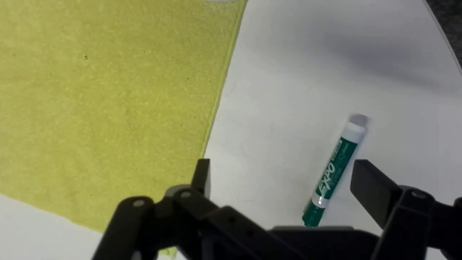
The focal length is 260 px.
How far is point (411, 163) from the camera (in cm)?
26.4
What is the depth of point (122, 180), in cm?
33.6
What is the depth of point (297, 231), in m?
0.096
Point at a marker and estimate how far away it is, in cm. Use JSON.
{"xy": [355, 129], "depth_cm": 26.7}
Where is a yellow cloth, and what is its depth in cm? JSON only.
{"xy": [114, 64], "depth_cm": 30.1}
